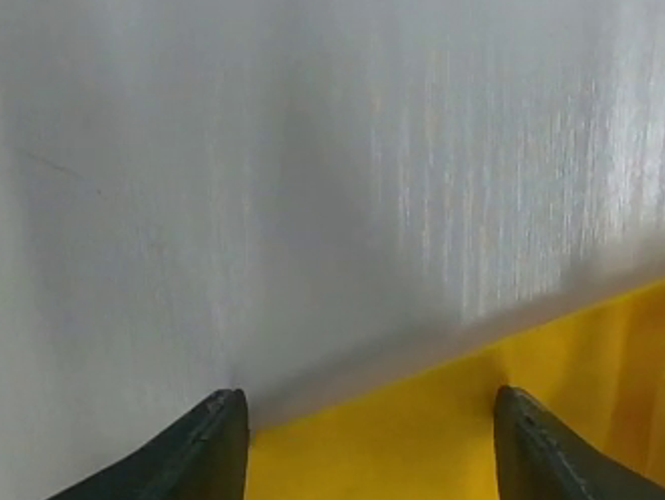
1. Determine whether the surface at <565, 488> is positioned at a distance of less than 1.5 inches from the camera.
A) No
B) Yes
A
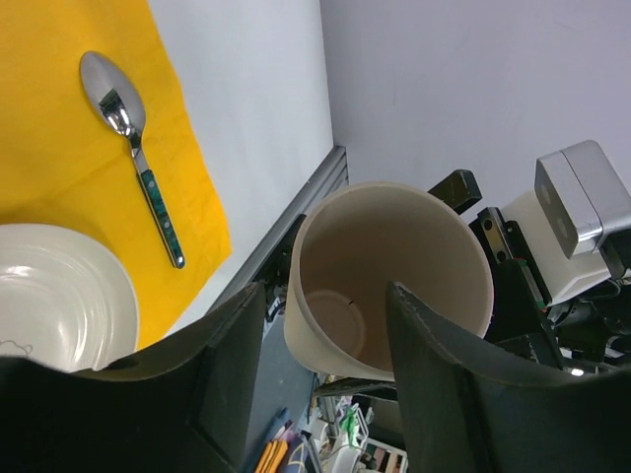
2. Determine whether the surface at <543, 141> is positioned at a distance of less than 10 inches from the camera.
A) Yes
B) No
B
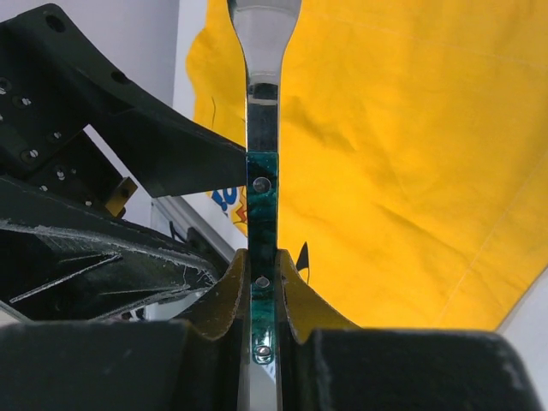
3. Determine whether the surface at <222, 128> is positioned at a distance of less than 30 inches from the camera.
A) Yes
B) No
A
